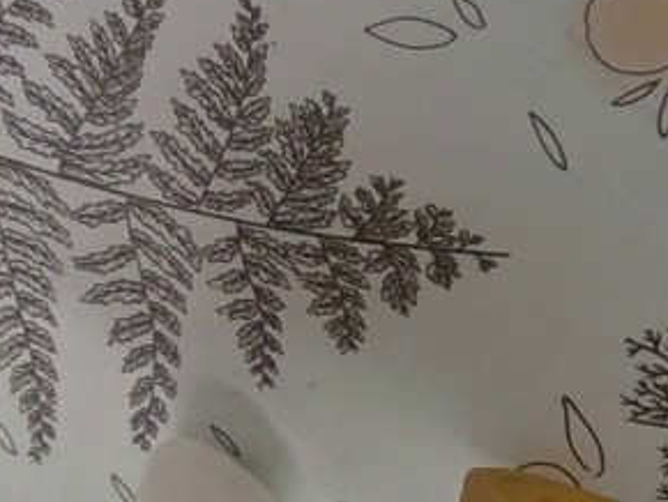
Q1. What's the camera depth reading for the surface at 547,369?
A1. 10.4 cm.

Q2. How far do you reckon the surface at 58,44 is from the surface at 259,454?
A2. 5.8 cm.

Q3. I need to know: is the surface at 542,134 over 20 cm from the camera? Reply YES or NO.
A3. NO.

Q4. Check: the surface at 259,454 nearer than 9 cm to camera? Reply YES or NO.
A4. NO.

Q5. quick check: the surface at 581,5 or the surface at 245,415 closer to cam?
A5. The surface at 581,5.

